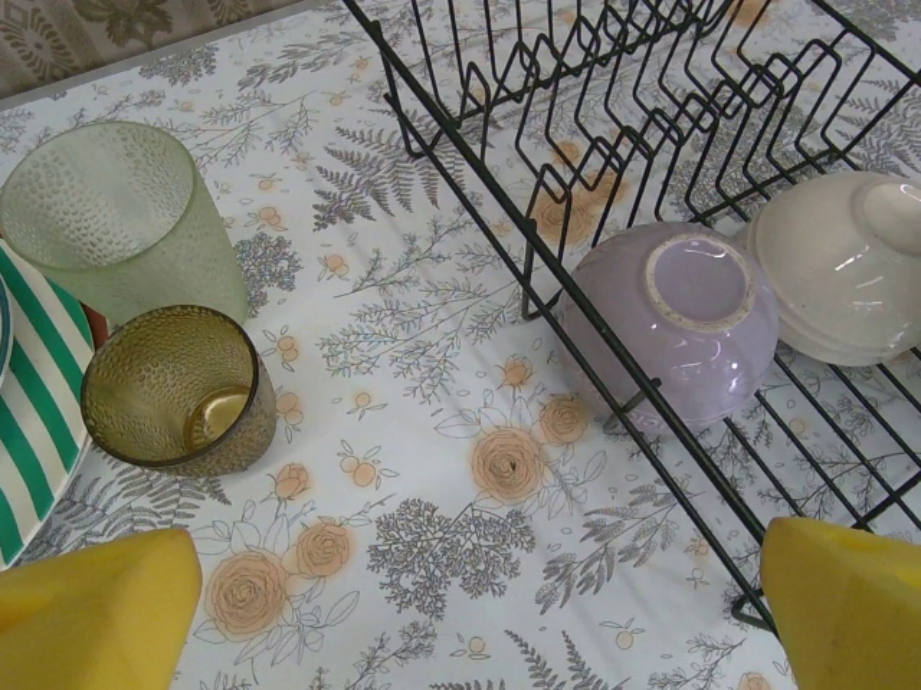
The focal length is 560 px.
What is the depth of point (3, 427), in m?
0.285
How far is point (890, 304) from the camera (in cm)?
27.9
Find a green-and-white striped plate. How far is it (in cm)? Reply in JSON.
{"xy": [43, 434], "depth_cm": 28.3}
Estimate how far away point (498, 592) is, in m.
0.283
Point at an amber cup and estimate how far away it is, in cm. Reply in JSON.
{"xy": [177, 401], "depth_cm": 29.6}
